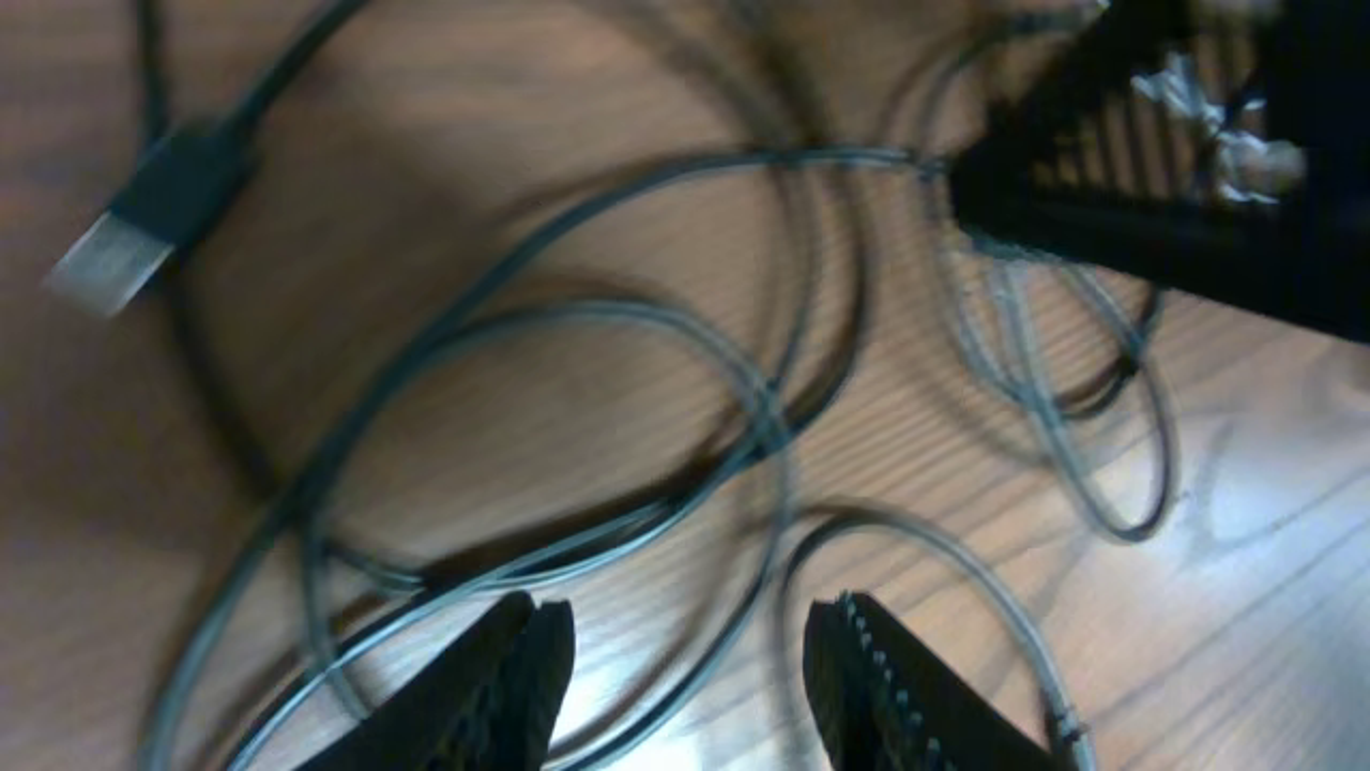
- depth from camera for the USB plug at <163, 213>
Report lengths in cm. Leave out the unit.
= 14
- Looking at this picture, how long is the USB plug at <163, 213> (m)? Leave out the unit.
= 0.04
